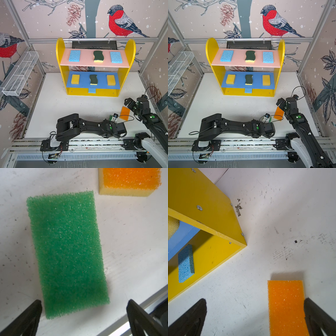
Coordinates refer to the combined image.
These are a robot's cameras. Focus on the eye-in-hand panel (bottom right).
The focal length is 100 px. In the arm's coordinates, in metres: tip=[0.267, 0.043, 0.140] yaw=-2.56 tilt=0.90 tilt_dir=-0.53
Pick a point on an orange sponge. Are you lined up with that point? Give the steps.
Orange sponge: pixel (286, 306)
Where the gripper would land if lowered vertically: (284, 293)
Gap right in the image: about 0.002 m
Gap up in the image: about -0.022 m
Image right, in the arm's axes = (cos(yaw), sin(yaw)) = (cos(-2.56), sin(-2.56)) = (-0.836, -0.549)
Image up, in the arm's axes = (-sin(yaw), cos(yaw)) = (0.549, -0.836)
Move = gap right * image right + gap up * image up = 0.002 * (-0.836, -0.549) + (-0.022) * (0.549, -0.836) = (-0.014, 0.017) m
Goal = tip + move = (0.267, 0.043) + (-0.014, 0.017) = (0.253, 0.060) m
Distance to move = sqrt((-0.014)^2 + 0.017^2) = 0.022 m
Lined up (within 0.02 m)? 0.022 >= 0.02, so no
